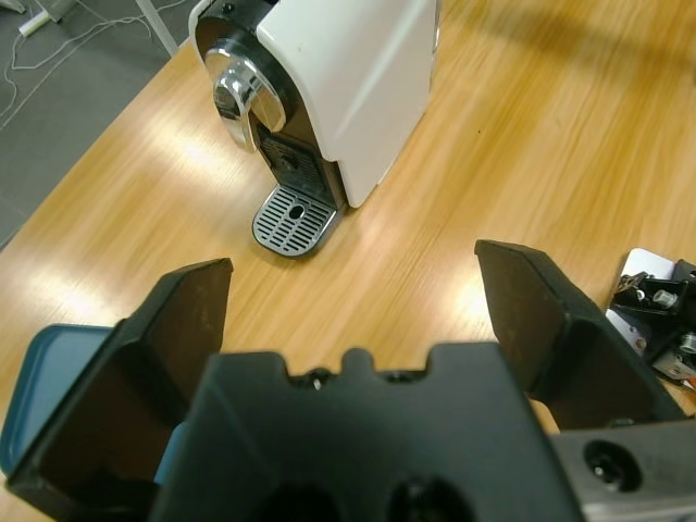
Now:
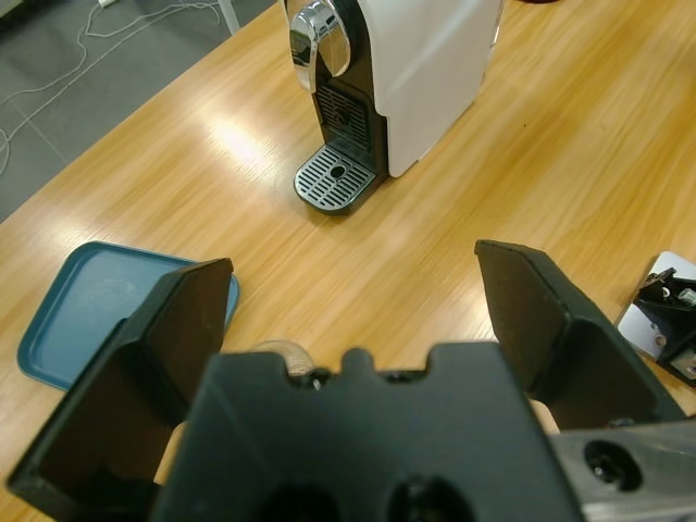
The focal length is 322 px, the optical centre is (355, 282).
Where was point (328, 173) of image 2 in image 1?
[287, 215]
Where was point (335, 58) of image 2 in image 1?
[269, 115]
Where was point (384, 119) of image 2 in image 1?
[334, 163]
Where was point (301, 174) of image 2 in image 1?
[259, 220]
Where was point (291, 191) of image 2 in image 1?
[252, 238]
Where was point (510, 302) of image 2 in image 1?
on the gripper
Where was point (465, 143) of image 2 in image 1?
[423, 158]
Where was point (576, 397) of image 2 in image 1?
on the gripper
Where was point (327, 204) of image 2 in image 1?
[291, 250]
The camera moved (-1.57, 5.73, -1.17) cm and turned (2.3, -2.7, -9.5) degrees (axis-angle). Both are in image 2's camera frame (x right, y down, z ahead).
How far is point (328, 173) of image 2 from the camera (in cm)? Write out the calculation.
Same point in image 1: (287, 215)
Lens distortion: small
Without the rotation = (287, 215) rotated by (-2.3, 2.7, 9.5) degrees = (314, 220)
Shift in y = 220 - 173 = 47 px
Pixels from centre = 220 - 282 = -62 px
Depth = (focal length * move down - pixels from centre * move ahead) / shift = (322 * 5.73 - (-62) * (-1.17)) / 47 = (1845.06 - 72.54) / 47 = 1772.52 / 47 = 37.7 cm
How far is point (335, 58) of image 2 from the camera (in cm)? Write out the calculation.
Same point in image 1: (269, 115)
Lens distortion: small
Without the rotation = (269, 115) rotated by (-2.3, 2.7, 9.5) degrees = (313, 122)
Shift in y = 122 - 58 = 64 px
Pixels from centre = 122 - 282 = -160 px
Depth = (focal length * move down - pixels from centre * move ahead) / shift = (322 * 5.73 - (-160) * (-1.17)) / 64 = (1845.06 - 187.2) / 64 = 1657.86 / 64 = 25.9 cm
